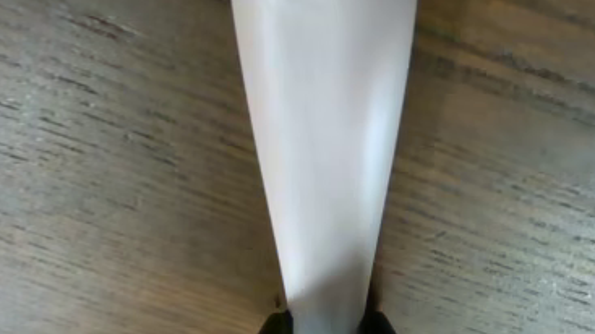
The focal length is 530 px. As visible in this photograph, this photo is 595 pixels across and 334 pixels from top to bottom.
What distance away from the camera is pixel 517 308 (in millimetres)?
90

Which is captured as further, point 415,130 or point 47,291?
point 47,291

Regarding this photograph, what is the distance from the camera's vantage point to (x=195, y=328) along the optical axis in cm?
10.9

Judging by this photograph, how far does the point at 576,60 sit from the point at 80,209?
3.28 inches

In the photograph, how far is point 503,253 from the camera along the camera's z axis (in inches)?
3.31

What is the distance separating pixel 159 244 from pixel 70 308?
31 mm

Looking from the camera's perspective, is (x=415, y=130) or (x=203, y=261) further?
(x=203, y=261)

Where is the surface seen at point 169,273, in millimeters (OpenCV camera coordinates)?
(-24, 20, 101)

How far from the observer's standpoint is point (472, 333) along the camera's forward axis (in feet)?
0.31

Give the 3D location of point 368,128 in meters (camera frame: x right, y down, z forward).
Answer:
(0.010, -0.005, 0.071)

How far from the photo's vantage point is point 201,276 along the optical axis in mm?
100

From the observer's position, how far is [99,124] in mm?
85

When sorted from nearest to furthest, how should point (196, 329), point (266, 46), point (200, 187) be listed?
point (266, 46)
point (200, 187)
point (196, 329)

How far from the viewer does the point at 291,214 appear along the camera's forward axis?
8.1 cm

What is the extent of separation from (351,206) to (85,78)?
0.145 ft

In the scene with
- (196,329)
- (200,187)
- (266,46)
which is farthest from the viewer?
(196,329)

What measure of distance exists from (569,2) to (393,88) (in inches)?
0.94

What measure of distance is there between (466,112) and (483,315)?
0.135 ft

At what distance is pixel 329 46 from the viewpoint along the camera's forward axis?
66 millimetres

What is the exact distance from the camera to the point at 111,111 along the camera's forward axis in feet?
0.27

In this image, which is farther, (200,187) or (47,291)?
(47,291)

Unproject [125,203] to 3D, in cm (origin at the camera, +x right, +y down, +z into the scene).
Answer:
(-2.9, 0.6, 9.3)
